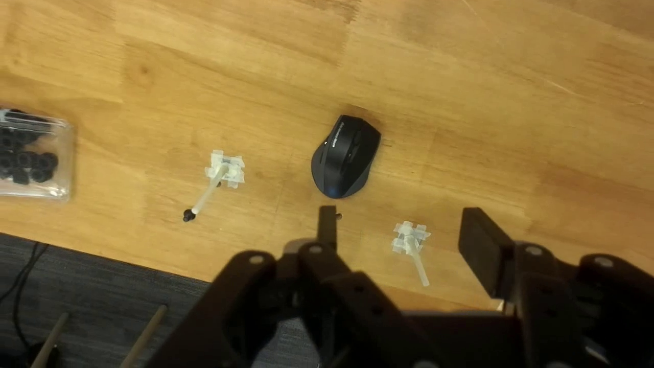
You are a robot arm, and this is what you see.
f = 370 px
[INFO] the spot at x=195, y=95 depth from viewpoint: 429 millimeters
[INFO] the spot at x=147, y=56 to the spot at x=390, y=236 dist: 358 millimeters
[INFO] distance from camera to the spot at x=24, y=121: 429 millimeters
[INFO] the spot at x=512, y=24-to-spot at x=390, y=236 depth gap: 95 millimeters
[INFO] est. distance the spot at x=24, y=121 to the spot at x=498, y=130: 544 millimeters
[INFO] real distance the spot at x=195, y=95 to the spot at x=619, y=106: 479 millimeters
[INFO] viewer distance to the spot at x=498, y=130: 436 millimeters
